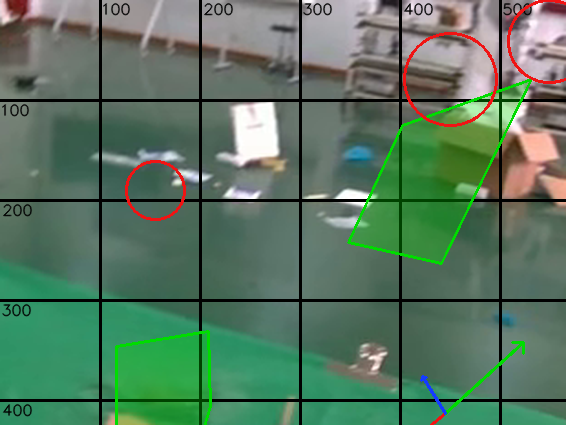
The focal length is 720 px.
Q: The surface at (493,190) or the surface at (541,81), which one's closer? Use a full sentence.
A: Checking the surface at (541,81) against the surface at (493,190), the one with less depth is the surface at (493,190).
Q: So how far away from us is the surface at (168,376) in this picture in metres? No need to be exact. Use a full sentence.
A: The surface at (168,376) sits 0.7 m from the camera.
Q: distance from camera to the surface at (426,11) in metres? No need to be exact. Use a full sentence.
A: The surface at (426,11) lies at roughly 7.3 m from the camera.
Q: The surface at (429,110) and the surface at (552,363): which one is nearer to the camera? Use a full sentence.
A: Of the surface at (429,110) and the surface at (552,363), the camera is closer to the surface at (552,363).
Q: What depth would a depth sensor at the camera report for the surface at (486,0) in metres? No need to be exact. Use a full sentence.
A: In camera coordinates, the surface at (486,0) has a depth of 5.5 m.
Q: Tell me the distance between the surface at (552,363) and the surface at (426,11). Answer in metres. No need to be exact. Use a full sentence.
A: distance from the surface at (552,363) to the surface at (426,11) is roughly 5.4 m
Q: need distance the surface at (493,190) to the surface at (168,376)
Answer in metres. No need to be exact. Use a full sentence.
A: Going straight from the surface at (493,190) to the surface at (168,376) covers 3.7 m.
